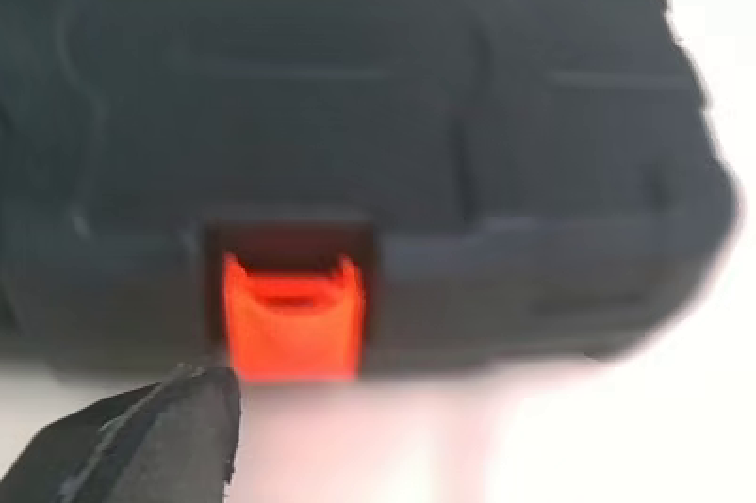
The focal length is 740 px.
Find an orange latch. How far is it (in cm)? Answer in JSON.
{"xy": [295, 326], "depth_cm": 15.7}
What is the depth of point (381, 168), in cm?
16.5
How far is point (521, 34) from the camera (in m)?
0.203
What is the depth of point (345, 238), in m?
0.156
